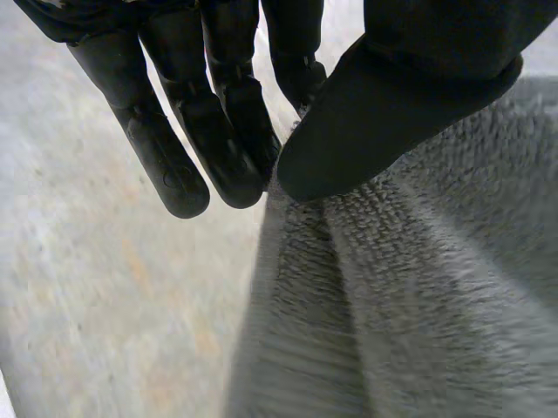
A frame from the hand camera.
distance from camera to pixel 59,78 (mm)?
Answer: 689
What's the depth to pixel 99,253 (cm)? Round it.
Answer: 56
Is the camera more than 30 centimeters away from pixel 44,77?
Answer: Yes.
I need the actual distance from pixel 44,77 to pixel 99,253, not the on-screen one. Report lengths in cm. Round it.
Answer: 41
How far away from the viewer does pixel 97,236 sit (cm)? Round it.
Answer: 57
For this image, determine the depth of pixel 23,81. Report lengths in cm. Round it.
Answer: 68
